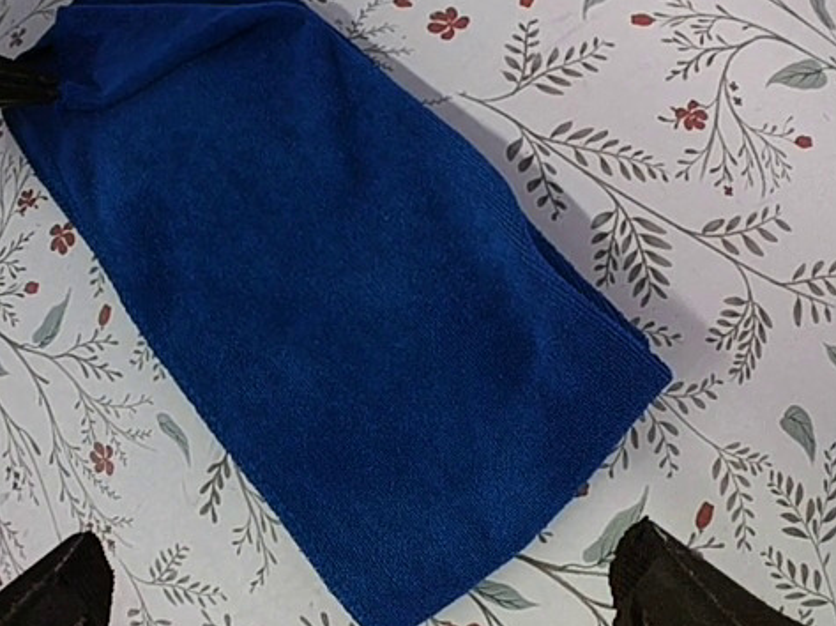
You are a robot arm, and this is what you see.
(1) whats the distance gripper tips -> the floral table cover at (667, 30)
Use a full sentence.
Solution: Measured at the fingertips, my distance to the floral table cover is 0.232 m.
(2) If I wanted my jaws lined up with the long royal-blue cloth towel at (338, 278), how far would I slide sideways? Use a full sentence.
Solution: The lateral shift required before the jaws line up with the long royal-blue cloth towel is 0.007 m left.
(3) How much does the wrist need to advance for the fingertips to be even with the long royal-blue cloth towel? Use a full sentence.
Solution: Along where the gripper points, the separation between its tips and the long royal-blue cloth towel is 0.131 m.
